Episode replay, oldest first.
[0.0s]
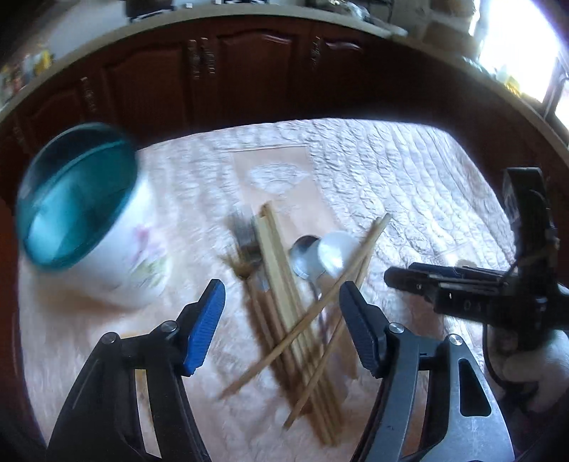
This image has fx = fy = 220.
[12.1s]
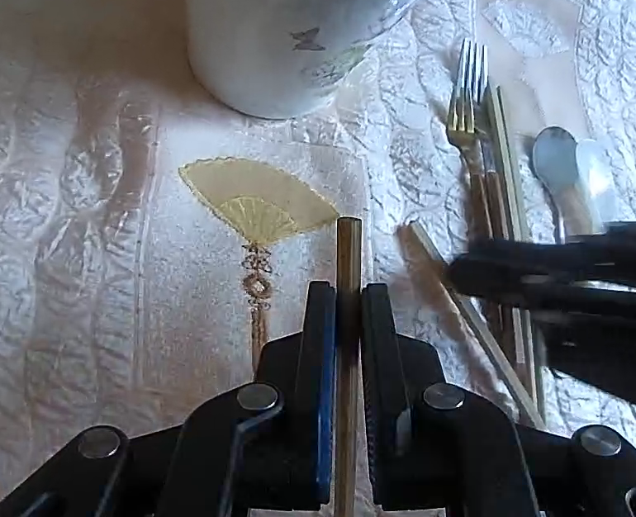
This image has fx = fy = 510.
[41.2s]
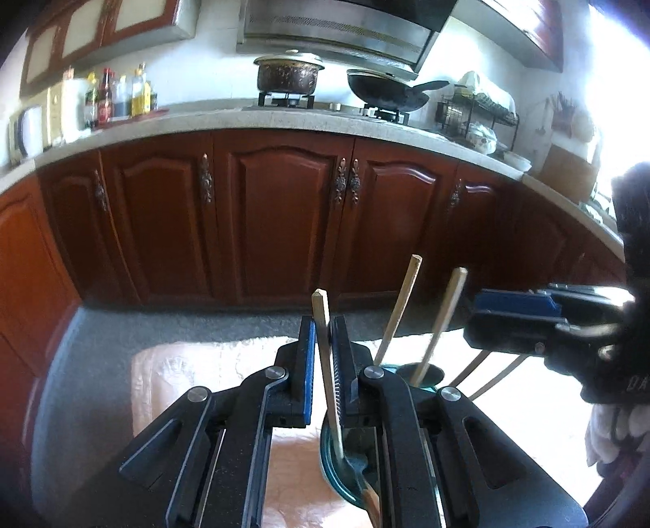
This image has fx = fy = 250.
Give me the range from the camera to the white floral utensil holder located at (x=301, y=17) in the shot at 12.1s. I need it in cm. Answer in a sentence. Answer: The camera is separated from the white floral utensil holder located at (x=301, y=17) in the shot at 12.1s by 17.4 cm.
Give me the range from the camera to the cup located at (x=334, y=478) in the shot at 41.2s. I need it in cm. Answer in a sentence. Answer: Relative to the camera, the cup located at (x=334, y=478) in the shot at 41.2s sits at a depth of 12.8 cm.
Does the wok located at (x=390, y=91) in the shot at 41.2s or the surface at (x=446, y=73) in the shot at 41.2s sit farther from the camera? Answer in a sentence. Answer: Out of the wok located at (x=390, y=91) in the shot at 41.2s and the surface at (x=446, y=73) in the shot at 41.2s, the one further from the camera is the surface at (x=446, y=73) in the shot at 41.2s.
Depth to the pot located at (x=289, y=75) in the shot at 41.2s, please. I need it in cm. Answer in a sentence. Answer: The pot located at (x=289, y=75) in the shot at 41.2s appears at a camera distance of 63.5 cm.
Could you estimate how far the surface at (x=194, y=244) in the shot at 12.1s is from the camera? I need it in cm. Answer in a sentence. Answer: The distance between the lens and the surface at (x=194, y=244) in the shot at 12.1s is 21.4 cm.
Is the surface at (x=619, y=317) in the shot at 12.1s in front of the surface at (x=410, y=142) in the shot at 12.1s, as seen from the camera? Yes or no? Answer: yes
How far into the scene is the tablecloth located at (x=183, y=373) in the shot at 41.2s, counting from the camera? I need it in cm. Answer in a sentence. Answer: From the lens, the tablecloth located at (x=183, y=373) in the shot at 41.2s is about 23.6 cm away.
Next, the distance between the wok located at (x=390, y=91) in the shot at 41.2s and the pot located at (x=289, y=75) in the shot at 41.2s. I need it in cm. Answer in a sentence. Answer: Going straight from the wok located at (x=390, y=91) in the shot at 41.2s to the pot located at (x=289, y=75) in the shot at 41.2s covers 35.6 cm.
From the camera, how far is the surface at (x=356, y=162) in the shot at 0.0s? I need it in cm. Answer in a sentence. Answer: The depth of the surface at (x=356, y=162) in the shot at 0.0s is 28.2 cm.
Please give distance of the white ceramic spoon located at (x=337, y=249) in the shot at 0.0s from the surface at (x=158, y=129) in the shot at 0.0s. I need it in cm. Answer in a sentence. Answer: The distance separating the white ceramic spoon located at (x=337, y=249) in the shot at 0.0s and the surface at (x=158, y=129) in the shot at 0.0s is roughly 80.1 cm.
